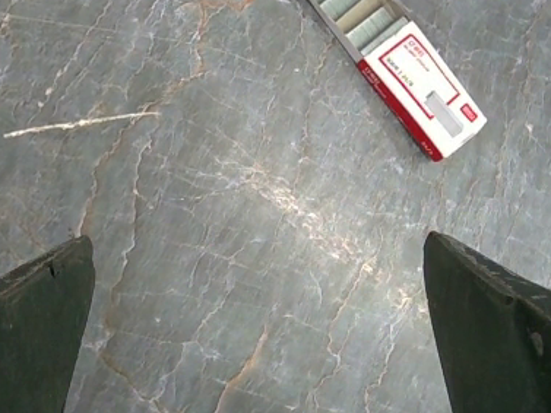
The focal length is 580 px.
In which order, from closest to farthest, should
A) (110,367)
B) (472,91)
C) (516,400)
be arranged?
(516,400)
(110,367)
(472,91)

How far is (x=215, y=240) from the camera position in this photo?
0.276 meters

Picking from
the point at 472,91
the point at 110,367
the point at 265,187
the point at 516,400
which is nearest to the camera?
the point at 516,400

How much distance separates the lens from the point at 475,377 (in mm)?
115

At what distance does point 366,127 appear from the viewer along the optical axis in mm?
306

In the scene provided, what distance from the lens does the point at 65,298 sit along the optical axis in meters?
0.129

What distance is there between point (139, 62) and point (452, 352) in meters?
0.203

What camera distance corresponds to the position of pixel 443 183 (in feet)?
1.045

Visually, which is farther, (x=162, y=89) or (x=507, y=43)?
(x=507, y=43)

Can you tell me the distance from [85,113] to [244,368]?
0.464 feet

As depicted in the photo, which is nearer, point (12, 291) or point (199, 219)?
point (12, 291)

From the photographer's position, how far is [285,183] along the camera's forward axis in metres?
0.290

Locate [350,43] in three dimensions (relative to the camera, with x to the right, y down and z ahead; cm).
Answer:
(3.9, -8.7, 30.1)

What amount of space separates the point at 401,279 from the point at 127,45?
18.3 cm

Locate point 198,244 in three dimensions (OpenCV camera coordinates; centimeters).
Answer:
(-3.7, 1.8, 27.3)

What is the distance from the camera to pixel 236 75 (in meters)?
0.285

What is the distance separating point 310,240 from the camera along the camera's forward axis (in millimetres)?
291

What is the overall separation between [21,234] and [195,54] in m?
0.117

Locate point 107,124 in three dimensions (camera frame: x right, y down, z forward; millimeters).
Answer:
(-78, -38, 264)

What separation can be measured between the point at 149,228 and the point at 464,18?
0.218 m

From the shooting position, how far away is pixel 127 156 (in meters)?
0.266

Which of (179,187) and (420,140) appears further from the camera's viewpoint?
(420,140)

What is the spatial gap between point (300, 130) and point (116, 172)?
0.095m
